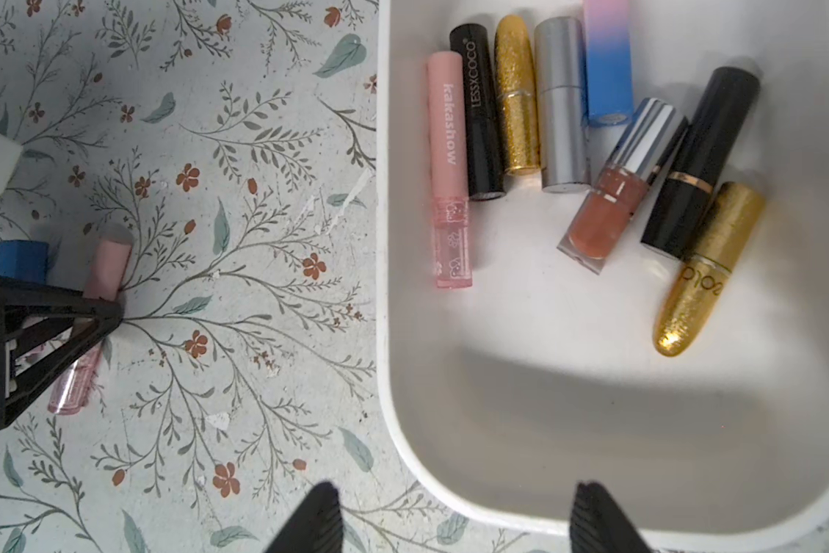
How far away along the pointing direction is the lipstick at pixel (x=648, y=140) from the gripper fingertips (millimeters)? 150
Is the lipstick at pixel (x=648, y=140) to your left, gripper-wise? No
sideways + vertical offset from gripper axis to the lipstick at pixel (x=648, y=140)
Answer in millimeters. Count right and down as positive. 80, -24
